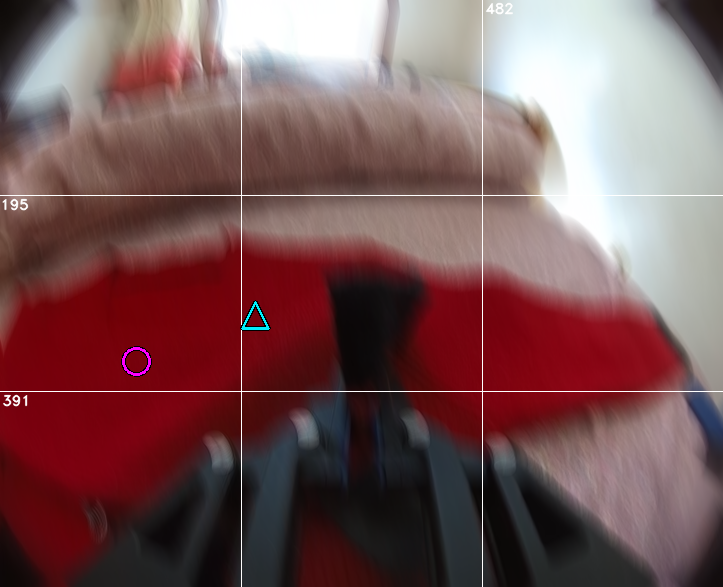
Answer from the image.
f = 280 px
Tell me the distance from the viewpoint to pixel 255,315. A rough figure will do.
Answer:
approximately 18 cm
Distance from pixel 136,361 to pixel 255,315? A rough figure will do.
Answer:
approximately 9 cm
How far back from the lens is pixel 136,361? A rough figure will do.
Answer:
approximately 14 cm
